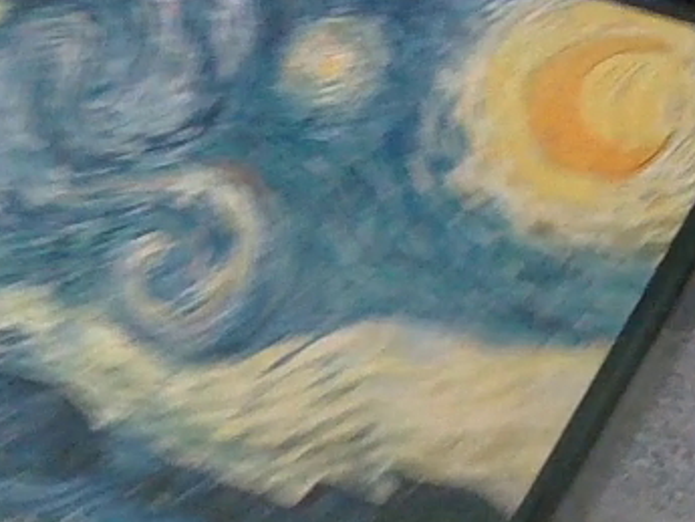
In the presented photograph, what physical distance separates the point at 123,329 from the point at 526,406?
0.235 feet

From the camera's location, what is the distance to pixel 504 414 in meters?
0.11

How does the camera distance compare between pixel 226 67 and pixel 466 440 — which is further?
pixel 226 67

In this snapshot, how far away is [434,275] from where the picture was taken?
4.88 inches

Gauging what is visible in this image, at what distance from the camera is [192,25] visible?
0.529 feet

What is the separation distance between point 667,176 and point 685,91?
0.01 meters

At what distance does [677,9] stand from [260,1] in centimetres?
7.6

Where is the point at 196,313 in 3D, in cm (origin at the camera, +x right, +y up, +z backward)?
(-2.6, -0.9, -13.6)

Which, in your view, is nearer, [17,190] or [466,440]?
[466,440]

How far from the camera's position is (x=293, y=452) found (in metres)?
0.12

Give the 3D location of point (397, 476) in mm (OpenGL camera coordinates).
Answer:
(7, -32, -113)

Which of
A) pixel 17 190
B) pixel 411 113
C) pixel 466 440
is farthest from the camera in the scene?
pixel 17 190

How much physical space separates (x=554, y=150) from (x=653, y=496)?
0.10m

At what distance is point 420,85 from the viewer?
0.14 m

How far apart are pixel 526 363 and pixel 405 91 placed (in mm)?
53

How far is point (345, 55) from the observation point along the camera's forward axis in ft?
0.48

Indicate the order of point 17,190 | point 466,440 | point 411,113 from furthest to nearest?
point 17,190
point 411,113
point 466,440

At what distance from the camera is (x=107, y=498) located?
12.7cm

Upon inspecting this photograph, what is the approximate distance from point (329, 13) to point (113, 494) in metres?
0.09

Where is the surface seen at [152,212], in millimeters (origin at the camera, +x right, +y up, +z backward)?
(-36, 9, -147)

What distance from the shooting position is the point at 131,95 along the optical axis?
0.524 ft

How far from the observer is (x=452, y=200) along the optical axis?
12.8 centimetres

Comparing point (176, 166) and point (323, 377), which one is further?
point (176, 166)
